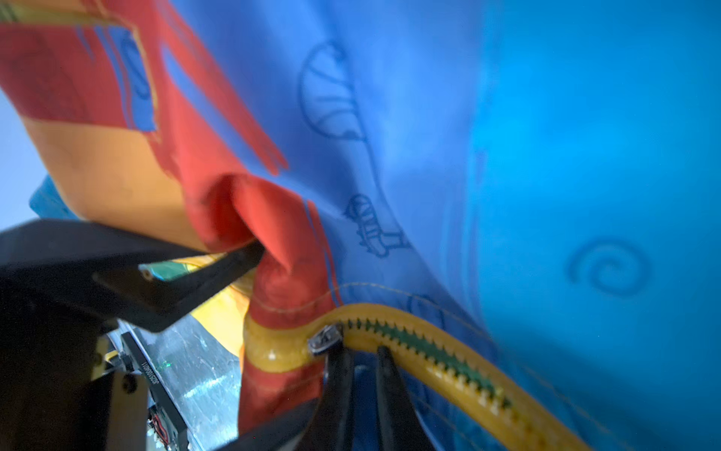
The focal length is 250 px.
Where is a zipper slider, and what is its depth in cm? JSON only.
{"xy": [326, 339], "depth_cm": 9.5}
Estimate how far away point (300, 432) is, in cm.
8.7
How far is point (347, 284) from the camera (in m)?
0.102
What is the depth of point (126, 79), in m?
0.072
